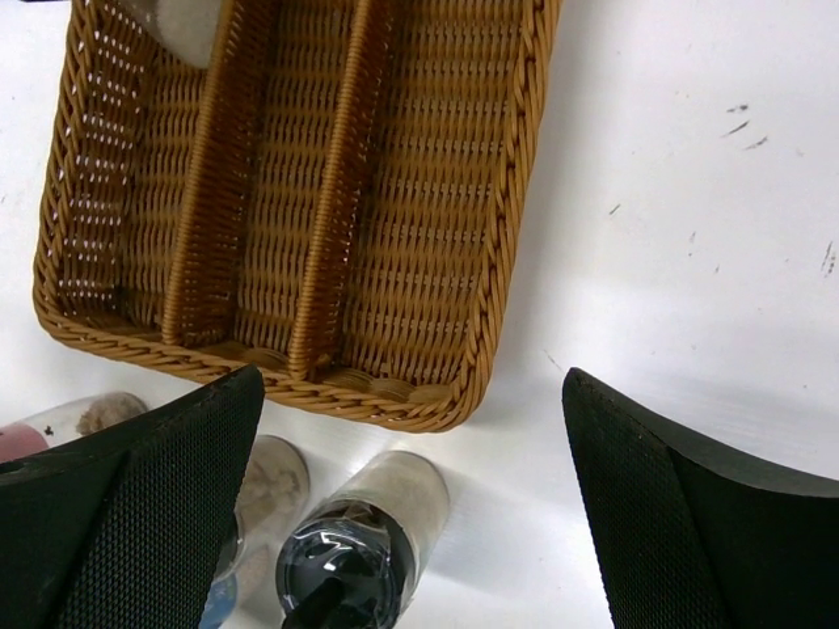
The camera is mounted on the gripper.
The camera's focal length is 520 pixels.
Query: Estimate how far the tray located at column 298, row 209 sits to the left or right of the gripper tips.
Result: Left: 3.3 inches
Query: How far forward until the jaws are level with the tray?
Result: Roughly 7.4 inches
